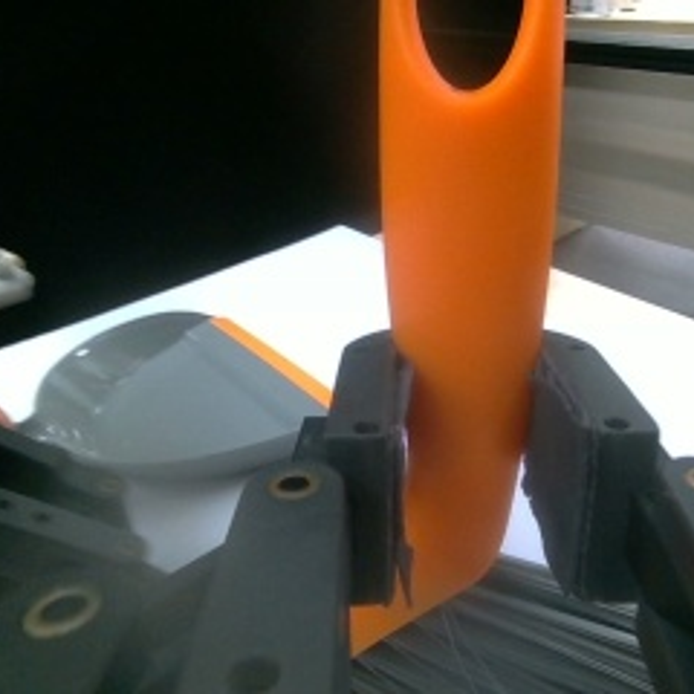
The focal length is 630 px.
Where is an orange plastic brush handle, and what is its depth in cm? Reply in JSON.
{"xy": [469, 140], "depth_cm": 7.7}
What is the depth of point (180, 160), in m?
0.678
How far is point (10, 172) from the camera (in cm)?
57.6
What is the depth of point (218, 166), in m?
0.710
